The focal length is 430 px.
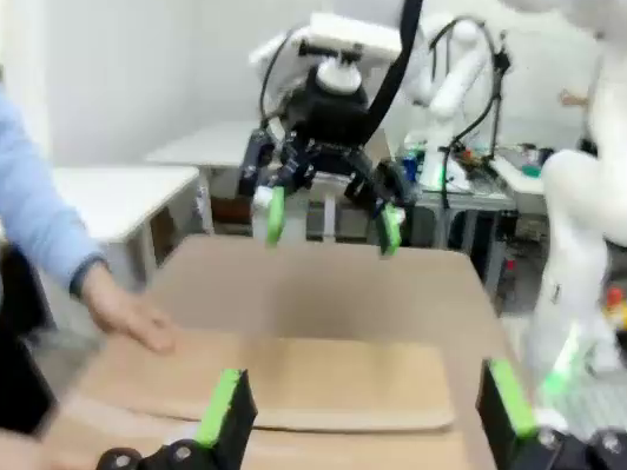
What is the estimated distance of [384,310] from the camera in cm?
71.5

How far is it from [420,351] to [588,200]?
37.2 cm

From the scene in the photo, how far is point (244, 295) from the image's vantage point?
0.73 m

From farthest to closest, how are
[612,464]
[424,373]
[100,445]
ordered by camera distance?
[424,373] → [100,445] → [612,464]

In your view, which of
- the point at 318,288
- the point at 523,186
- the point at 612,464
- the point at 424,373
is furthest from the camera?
the point at 523,186

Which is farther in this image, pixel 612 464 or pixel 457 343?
pixel 457 343

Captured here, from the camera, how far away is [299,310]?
700mm

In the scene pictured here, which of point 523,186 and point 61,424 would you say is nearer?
point 61,424

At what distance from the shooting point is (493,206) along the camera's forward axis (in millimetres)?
1828

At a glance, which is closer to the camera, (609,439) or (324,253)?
(609,439)

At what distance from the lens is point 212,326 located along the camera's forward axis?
637 millimetres

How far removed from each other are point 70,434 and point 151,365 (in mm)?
156

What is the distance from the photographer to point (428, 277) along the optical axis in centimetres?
83.6

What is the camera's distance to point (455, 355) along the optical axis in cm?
59.5

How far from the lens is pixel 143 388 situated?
488 millimetres

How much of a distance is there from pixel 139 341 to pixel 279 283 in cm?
29.4

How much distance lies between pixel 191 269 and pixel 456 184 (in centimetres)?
154.1

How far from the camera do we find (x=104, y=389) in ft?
1.57

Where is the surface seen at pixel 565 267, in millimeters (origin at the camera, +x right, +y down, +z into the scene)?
(431, 55, 645)

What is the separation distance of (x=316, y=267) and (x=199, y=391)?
40.4cm

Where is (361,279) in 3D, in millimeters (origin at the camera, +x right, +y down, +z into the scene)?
(92, 86, 818)

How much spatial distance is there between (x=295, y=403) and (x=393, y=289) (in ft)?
1.16

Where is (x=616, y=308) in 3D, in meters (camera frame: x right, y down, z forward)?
(0.602, 0.142, 0.691)
